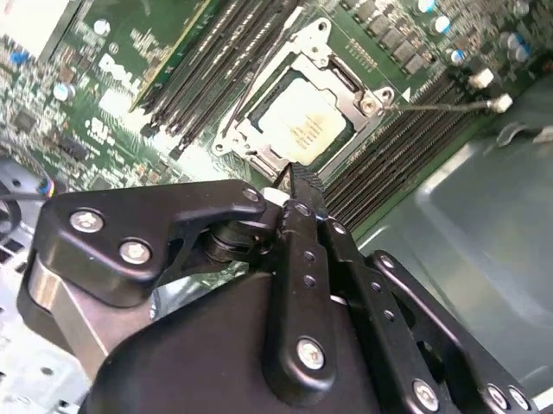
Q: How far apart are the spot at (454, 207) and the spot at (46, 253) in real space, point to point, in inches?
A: ~8.2 in
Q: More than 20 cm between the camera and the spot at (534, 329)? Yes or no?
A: No
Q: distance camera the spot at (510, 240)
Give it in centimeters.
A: ~16.3 cm
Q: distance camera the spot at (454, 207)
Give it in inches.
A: ~8.1 in
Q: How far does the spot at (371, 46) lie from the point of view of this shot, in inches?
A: ~7.9 in
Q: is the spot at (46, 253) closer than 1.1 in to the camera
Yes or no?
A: No
